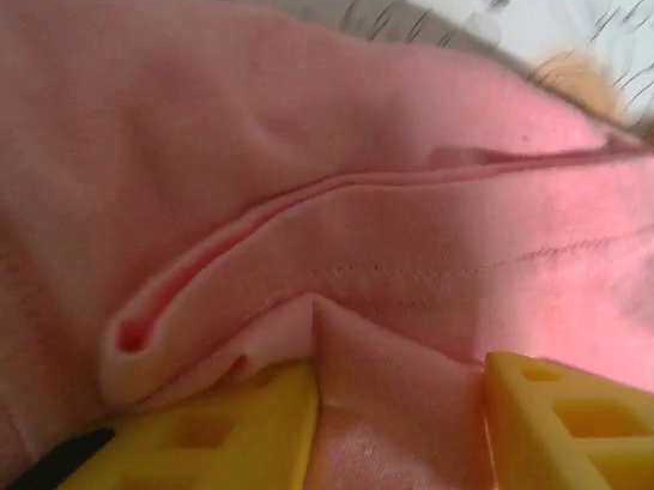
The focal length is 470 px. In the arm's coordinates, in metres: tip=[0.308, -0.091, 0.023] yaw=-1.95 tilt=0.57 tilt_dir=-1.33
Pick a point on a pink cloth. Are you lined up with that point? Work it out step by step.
Pink cloth: at (243, 189)
Spot straight below the gripper: (396, 373)
Gap right in the image ≈ -0.027 m
Gap up in the image ≈ 0.039 m
Image right, in the arm's axes = (cos(yaw), sin(yaw)) = (cos(-1.95), sin(-1.95)) = (-0.370, -0.929)
Image up, in the arm's axes = (-sin(yaw), cos(yaw)) = (0.929, -0.370)
Move = gap right * image right + gap up * image up = -0.027 * (-0.370, -0.929) + 0.039 * (0.929, -0.370) = (0.046, 0.011) m
New position = tip + move = (0.308, -0.091) + (0.046, 0.011) = (0.354, -0.080) m
Length of the move = sqrt(0.046^2 + 0.011^2) = 0.047 m
Lined up (within 0.02 m)? 0.047 >= 0.02, so no
